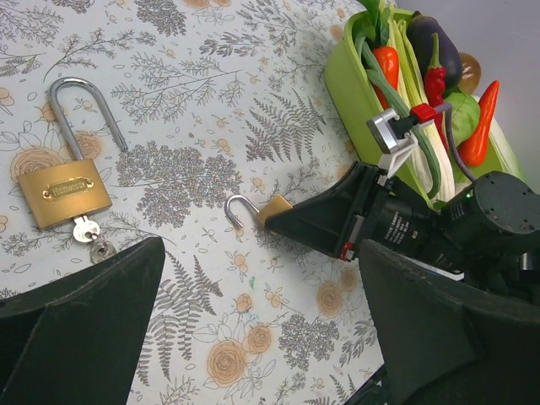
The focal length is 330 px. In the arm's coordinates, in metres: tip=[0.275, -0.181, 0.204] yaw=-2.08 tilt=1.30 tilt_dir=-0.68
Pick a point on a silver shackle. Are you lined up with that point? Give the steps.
Silver shackle: pixel (66, 82)
Spot straight below the gripper: (151, 287)
Error right in the picture ≈ -0.103 m
Error up in the picture ≈ 0.175 m
Picture right, in the arm's axes = (cos(yaw), sin(yaw)) = (cos(-2.08), sin(-2.08)) = (-0.487, -0.873)
Picture up, in the arm's axes = (-sin(yaw), cos(yaw)) = (0.873, -0.487)
Move = error right * picture right + error up * picture up = -0.103 * (-0.487, -0.873) + 0.175 * (0.873, -0.487) = (0.203, 0.005) m
Goal = tip + move = (0.275, -0.181) + (0.203, 0.005) = (0.478, -0.176) m
Distance to move = sqrt(0.203^2 + 0.005^2) = 0.203 m
Lined up (within 0.02 m)? 0.203 >= 0.02, so no
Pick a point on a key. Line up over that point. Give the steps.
Key: pixel (87, 229)
Spot straight below the gripper: (151, 287)
Error right in the picture ≈ -0.061 m
Error up in the picture ≈ 0.042 m
Picture right, in the arm's axes = (cos(yaw), sin(yaw)) = (cos(-2.08), sin(-2.08)) = (-0.487, -0.873)
Picture up, in the arm's axes = (-sin(yaw), cos(yaw)) = (0.873, -0.487)
Move = error right * picture right + error up * picture up = -0.061 * (-0.487, -0.873) + 0.042 * (0.873, -0.487) = (0.066, 0.033) m
Goal = tip + move = (0.275, -0.181) + (0.066, 0.033) = (0.341, -0.148) m
Distance to move = sqrt(0.066^2 + 0.033^2) = 0.074 m
Lined up before the move (within 0.02 m)? 0.074 >= 0.02, so no
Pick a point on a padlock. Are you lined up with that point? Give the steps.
Padlock: pixel (61, 193)
Spot straight below the gripper: (151, 287)
Error right in the picture ≈ -0.084 m
Error up in the picture ≈ 0.065 m
Picture right, in the arm's axes = (cos(yaw), sin(yaw)) = (cos(-2.08), sin(-2.08)) = (-0.487, -0.873)
Picture up, in the arm's axes = (-sin(yaw), cos(yaw)) = (0.873, -0.487)
Move = error right * picture right + error up * picture up = -0.084 * (-0.487, -0.873) + 0.065 * (0.873, -0.487) = (0.098, 0.042) m
Goal = tip + move = (0.275, -0.181) + (0.098, 0.042) = (0.373, -0.139) m
Distance to move = sqrt(0.098^2 + 0.042^2) = 0.107 m
Lined up (within 0.02 m)? 0.107 >= 0.02, so no
